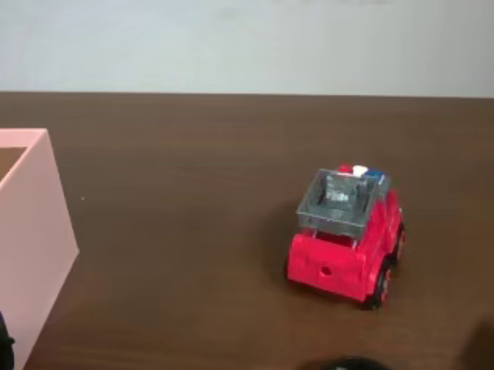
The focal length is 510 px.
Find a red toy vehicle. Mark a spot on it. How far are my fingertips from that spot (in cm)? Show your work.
Where the fingertips would meet: at (253, 337), depth ≈ 9.5 cm
Red toy vehicle: at (347, 241), depth ≈ 29.9 cm
Forward = object depth − fingertip depth = 29.9 − 9.5 = 20.4 cm
Right of the fingertips ≈ 5.5 cm
Down from the fingertips ≈ 1.8 cm
Total distance = √(forward² + right² + down²) = √(20.4² + 5.5² + 1.8²) = 21.2 cm
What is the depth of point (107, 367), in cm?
28.5
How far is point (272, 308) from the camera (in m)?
0.322
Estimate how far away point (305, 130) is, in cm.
53.5
